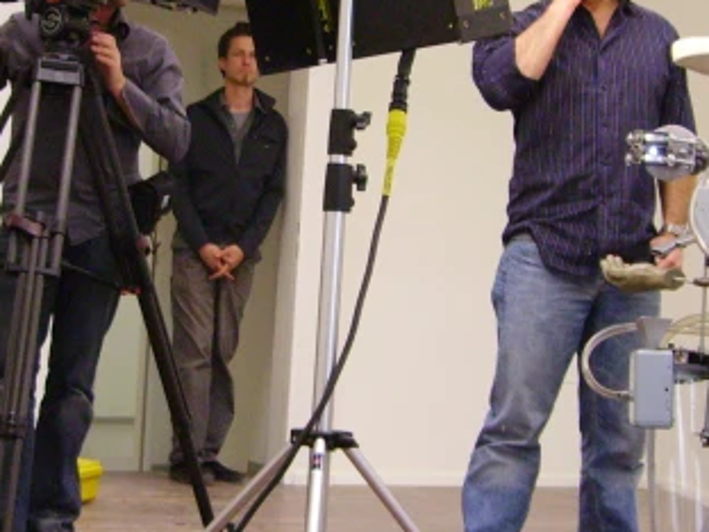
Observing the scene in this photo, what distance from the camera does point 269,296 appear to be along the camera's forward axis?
5.79 meters

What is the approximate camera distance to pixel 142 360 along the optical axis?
5683 millimetres

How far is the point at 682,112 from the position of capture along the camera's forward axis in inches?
111

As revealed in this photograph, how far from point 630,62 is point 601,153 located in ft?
0.64

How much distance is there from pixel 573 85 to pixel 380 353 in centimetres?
301

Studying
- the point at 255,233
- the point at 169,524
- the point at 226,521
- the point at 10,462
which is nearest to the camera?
the point at 226,521

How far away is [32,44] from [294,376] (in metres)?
2.57

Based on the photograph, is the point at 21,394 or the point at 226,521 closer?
the point at 226,521

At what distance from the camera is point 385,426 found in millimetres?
5626

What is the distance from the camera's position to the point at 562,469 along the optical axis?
6061mm

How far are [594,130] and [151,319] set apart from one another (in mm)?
918

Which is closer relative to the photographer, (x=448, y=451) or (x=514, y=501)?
(x=514, y=501)

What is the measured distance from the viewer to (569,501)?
17.7 feet

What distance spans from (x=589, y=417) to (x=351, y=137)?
3.83 ft

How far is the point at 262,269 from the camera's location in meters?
5.75

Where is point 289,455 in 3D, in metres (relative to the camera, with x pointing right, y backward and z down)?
(-0.08, -1.73, 0.23)

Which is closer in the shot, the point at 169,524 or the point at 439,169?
the point at 169,524

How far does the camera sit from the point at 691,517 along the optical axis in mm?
3599

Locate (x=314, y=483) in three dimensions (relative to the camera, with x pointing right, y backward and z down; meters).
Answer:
(-0.05, -1.72, 0.26)

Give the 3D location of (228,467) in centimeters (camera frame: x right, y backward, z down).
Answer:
(-48, -547, 77)

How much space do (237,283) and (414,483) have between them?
1139mm

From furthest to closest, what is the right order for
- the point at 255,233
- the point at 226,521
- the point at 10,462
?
the point at 255,233 > the point at 10,462 > the point at 226,521

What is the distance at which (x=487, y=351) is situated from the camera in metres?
5.89
